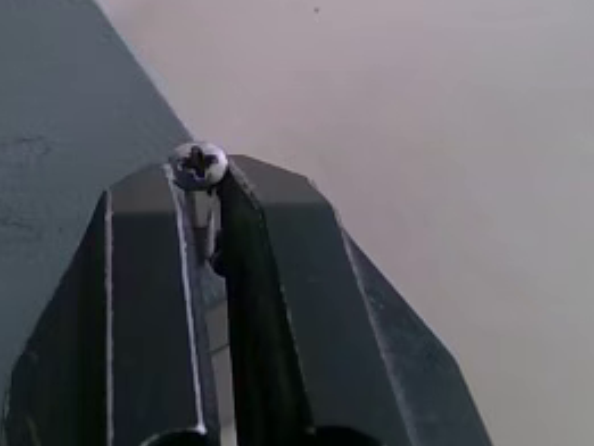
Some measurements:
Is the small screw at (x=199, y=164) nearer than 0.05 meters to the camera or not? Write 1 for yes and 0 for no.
0

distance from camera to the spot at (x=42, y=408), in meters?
0.064 meters

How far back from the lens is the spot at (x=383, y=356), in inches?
2.7 inches

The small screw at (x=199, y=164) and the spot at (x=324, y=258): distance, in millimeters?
38 millimeters

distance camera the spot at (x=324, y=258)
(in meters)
0.077 meters

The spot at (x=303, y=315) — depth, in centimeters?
7.1 centimeters

